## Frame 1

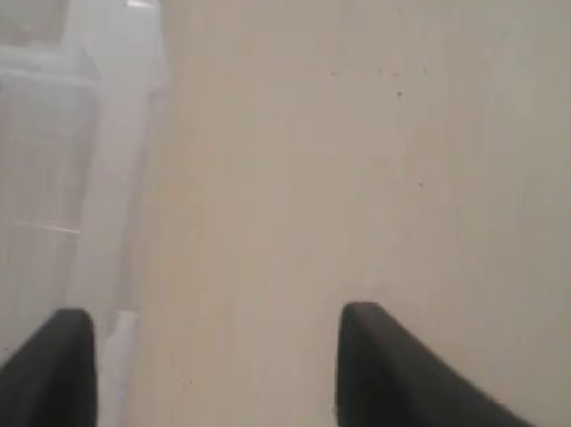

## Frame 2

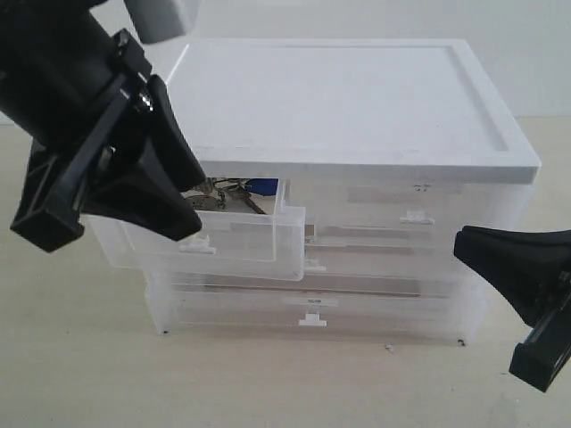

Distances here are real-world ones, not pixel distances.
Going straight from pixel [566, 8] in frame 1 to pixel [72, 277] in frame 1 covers 0.27 m.
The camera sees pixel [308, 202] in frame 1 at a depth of 0.37 m.
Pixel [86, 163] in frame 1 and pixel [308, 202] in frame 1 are 0.11 m apart.
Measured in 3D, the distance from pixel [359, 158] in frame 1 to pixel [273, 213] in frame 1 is 0.05 m.
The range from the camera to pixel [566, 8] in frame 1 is 0.39 m.
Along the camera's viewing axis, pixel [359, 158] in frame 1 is 0.37 m out.
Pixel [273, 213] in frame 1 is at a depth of 0.37 m.
